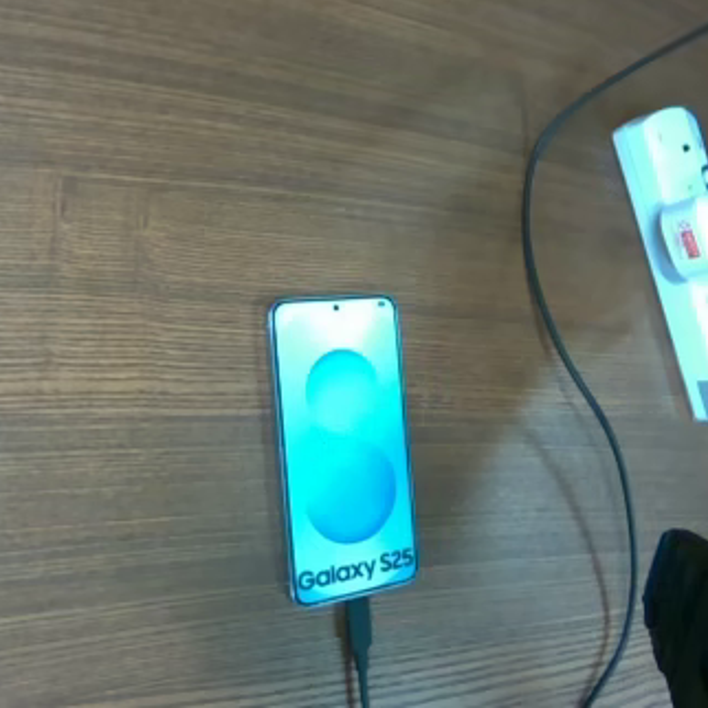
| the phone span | 5.7 inches. |
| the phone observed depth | 13.9 inches. |
